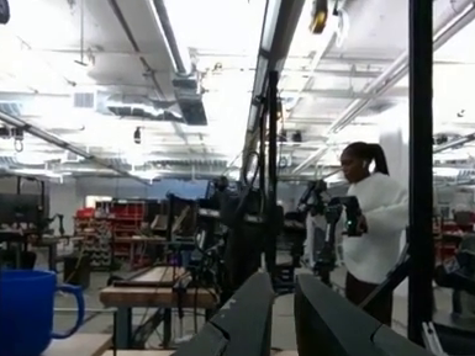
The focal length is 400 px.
side shift to align with the blue mug:
25.1 cm left
TCP to the blue mug along tool axis:
25.7 cm
